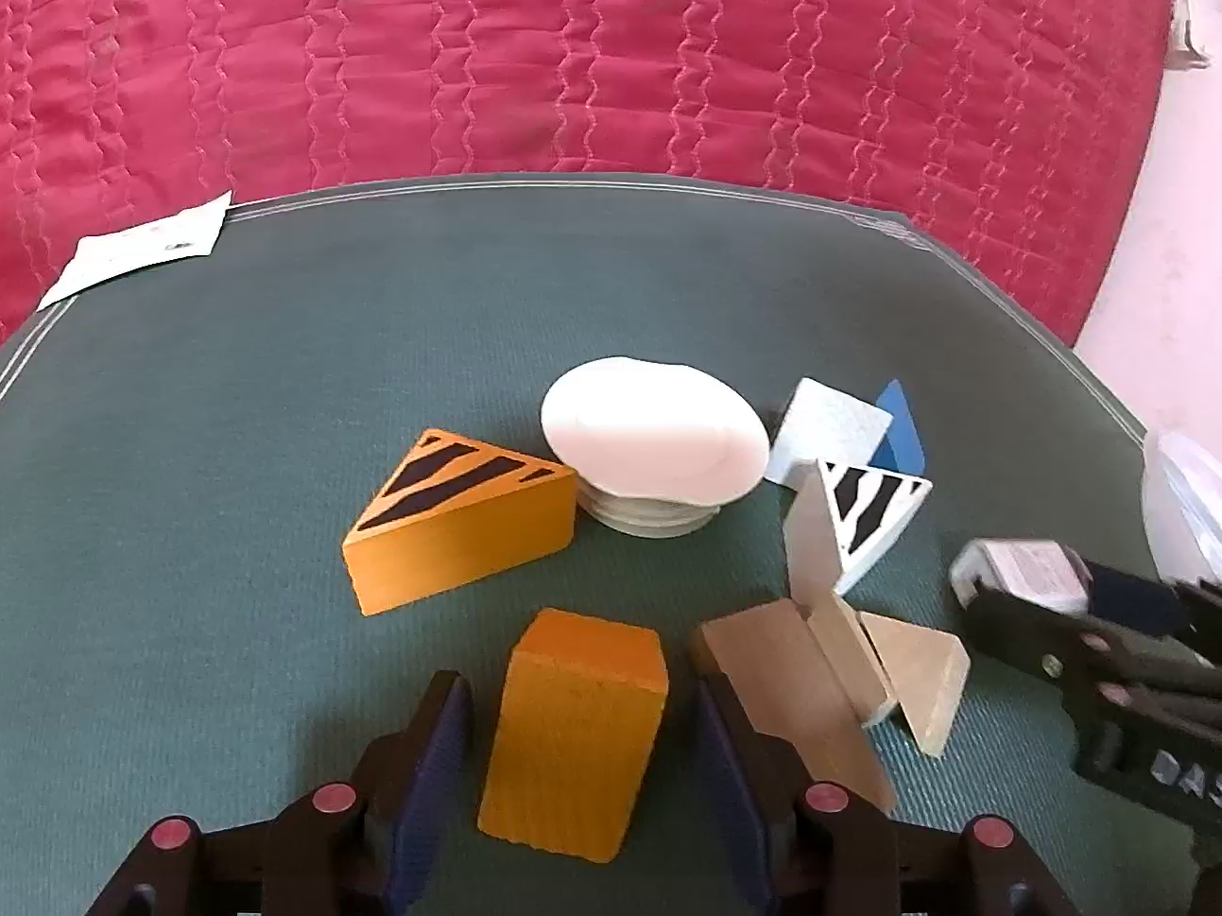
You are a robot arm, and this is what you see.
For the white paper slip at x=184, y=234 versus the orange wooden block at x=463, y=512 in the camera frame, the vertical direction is up.
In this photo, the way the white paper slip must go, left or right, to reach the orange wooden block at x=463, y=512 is right.
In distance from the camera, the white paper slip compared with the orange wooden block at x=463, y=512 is farther.
